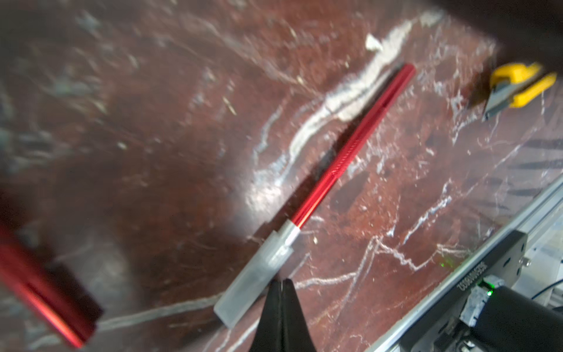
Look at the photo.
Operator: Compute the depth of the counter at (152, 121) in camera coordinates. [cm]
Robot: 6.5 cm
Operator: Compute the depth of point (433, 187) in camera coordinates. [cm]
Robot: 14.3 cm
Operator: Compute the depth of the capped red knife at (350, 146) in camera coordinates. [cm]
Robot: 9.9 cm
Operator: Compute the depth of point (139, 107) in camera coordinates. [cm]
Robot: 6.3 cm
